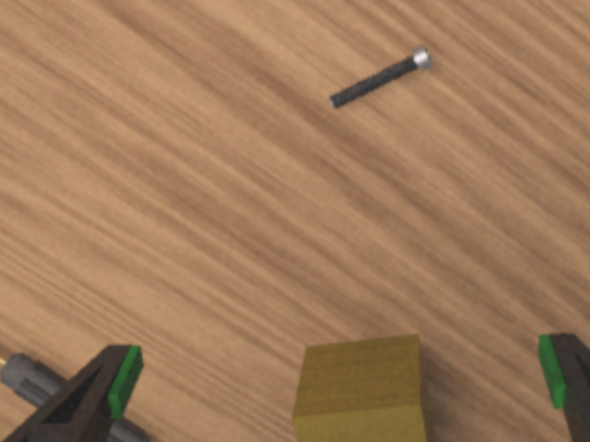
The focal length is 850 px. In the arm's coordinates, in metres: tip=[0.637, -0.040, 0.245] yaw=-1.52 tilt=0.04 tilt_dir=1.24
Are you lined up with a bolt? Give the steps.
Bolt: pixel (384, 77)
Where the gripper would land: (374, 91)
Error right in the image ≈ 0.004 m
Error up in the image ≈ 0.008 m
Image right, in the arm's axes = (cos(yaw), sin(yaw)) = (cos(-1.52), sin(-1.52)) = (0.051, -0.999)
Image up, in the arm's axes = (-sin(yaw), cos(yaw)) = (0.999, 0.051)
Move = error right × image right + error up × image up = 0.004 × (0.051, -0.999) + 0.008 × (0.999, 0.051) = (0.008, -0.004) m
New position = tip + move = (0.637, -0.040) + (0.008, -0.004) = (0.645, -0.044) m
Length of the move = √(0.008² + (-0.004)²) = 0.009 m
Lined up (within 0.02 m)? 0.009 < 0.02, so yes
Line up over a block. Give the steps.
Block: pixel (366, 426)
Where the gripper would land: (374, 91)
Error right in the image ≈ -0.006 m
Error up in the image ≈ -0.114 m
Image right, in the arm's axes = (cos(yaw), sin(yaw)) = (cos(-1.52), sin(-1.52)) = (0.051, -0.999)
Image up, in the arm's axes = (-sin(yaw), cos(yaw)) = (0.999, 0.051)
Move = error right × image right + error up × image up = -0.006 × (0.051, -0.999) + (-0.114) × (0.999, 0.051) = (-0.114, 0.000) m
New position = tip + move = (0.637, -0.040) + (-0.114, 0.000) = (0.523, -0.040) m
Length of the move = √((-0.114)² + 0.000²) = 0.114 m
Lined up before the move (within 0.02 m)? 0.114 ≥ 0.02, so no
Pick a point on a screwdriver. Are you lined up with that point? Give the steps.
Screwdriver: pixel (44, 384)
Where the gripper would land: (374, 91)
Error right in the image ≈ -0.144 m
Error up in the image ≈ -0.120 m
Image right, in the arm's axes = (cos(yaw), sin(yaw)) = (cos(-1.52), sin(-1.52)) = (0.051, -0.999)
Image up, in the arm's axes = (-sin(yaw), cos(yaw)) = (0.999, 0.051)
Move = error right × image right + error up × image up = -0.144 × (0.051, -0.999) + (-0.120) × (0.999, 0.051) = (-0.127, 0.138) m
New position = tip + move = (0.637, -0.040) + (-0.127, 0.138) = (0.510, 0.098) m
Length of the move = √((-0.127)² + 0.138²) = 0.188 m
Lined up (within 0.02 m)? 0.188 ≥ 0.02, so no
